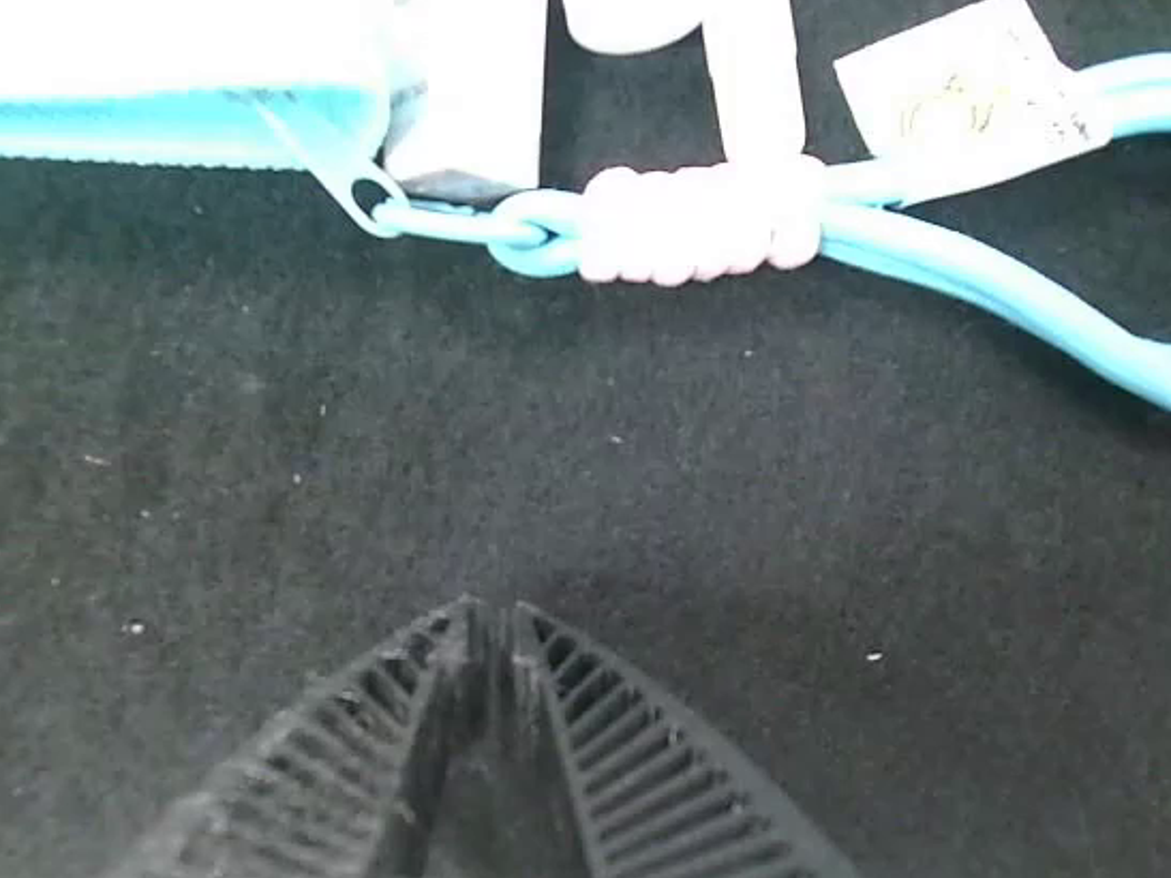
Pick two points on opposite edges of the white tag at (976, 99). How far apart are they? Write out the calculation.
Physical span ≈ 3.1 cm
Edge pixels: (867, 143), (1063, 64)
Span in pixels = √((1063 - 867)² + (143 - 64)²) = 211 px
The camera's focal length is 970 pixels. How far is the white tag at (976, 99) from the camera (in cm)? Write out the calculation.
Distance = focal length × physical span / span in pixels = 970 × 3.1 / 211 = 14.3 cm
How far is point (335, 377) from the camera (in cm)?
14.2
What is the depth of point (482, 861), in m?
0.135
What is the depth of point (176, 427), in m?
0.141
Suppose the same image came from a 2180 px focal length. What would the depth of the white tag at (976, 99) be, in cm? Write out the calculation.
Distance = focal length × physical span / span in pixels = 2180 × 3.1 / 211 = 32.0 cm
